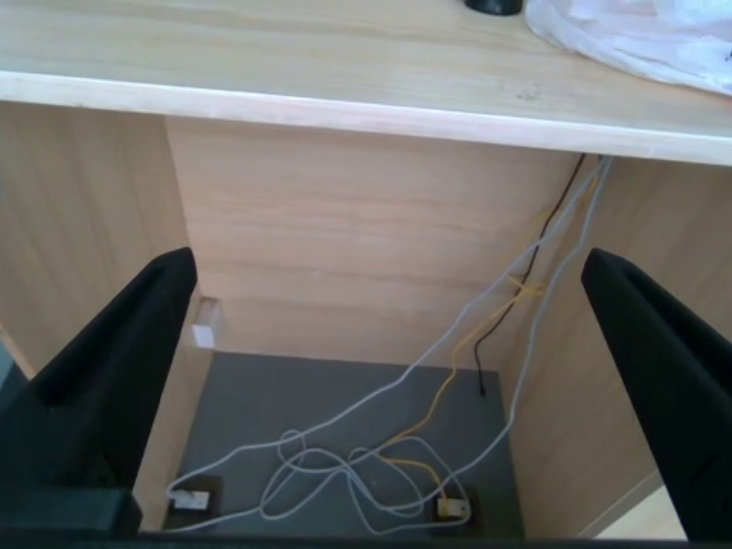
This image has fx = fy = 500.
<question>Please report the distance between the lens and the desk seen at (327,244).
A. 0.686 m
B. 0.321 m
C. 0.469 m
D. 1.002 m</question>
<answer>D</answer>
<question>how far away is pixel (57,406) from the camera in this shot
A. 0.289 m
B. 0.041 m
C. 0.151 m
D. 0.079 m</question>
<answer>D</answer>
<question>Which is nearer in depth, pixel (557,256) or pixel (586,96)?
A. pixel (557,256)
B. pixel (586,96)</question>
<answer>B</answer>
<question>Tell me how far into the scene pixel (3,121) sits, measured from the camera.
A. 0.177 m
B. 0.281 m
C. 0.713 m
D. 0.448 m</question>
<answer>D</answer>
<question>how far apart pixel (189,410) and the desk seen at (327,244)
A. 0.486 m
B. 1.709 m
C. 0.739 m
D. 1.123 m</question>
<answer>A</answer>
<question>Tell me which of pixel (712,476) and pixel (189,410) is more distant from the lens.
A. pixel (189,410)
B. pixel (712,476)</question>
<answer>A</answer>
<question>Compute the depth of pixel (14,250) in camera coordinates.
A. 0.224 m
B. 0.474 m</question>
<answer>B</answer>
